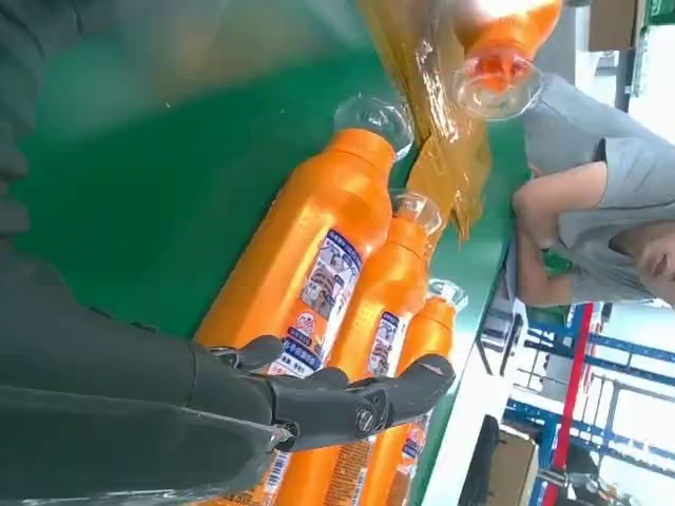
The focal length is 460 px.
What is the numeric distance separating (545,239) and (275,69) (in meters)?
0.83

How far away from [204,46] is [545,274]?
98.6 cm

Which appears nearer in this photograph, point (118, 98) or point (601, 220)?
point (118, 98)

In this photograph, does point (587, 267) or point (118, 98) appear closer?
point (118, 98)

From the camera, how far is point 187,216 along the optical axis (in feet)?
0.88

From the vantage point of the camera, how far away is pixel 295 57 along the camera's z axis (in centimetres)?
32.0

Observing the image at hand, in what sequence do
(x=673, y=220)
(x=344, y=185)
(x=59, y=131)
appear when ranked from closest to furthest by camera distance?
(x=59, y=131)
(x=344, y=185)
(x=673, y=220)

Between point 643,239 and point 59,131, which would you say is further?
point 643,239

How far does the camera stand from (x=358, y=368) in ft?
1.13

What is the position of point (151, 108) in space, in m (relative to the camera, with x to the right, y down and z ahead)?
(-0.097, -0.076, 0.238)

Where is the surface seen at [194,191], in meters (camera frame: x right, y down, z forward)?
(-0.084, -0.036, 0.268)

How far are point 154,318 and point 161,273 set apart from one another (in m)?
0.03

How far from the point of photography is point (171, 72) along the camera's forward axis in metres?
0.24

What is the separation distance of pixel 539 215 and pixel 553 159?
142mm

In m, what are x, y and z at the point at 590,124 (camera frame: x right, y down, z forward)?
(0.526, -0.267, 0.943)

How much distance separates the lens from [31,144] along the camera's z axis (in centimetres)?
19.5

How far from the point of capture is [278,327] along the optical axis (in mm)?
251

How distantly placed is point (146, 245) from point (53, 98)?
8.2cm

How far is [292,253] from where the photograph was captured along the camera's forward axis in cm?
26.7

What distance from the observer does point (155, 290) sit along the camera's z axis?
0.26 m

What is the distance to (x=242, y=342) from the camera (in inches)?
9.59

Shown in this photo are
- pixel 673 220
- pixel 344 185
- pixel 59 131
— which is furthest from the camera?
pixel 673 220

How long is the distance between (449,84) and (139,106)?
1.308ft
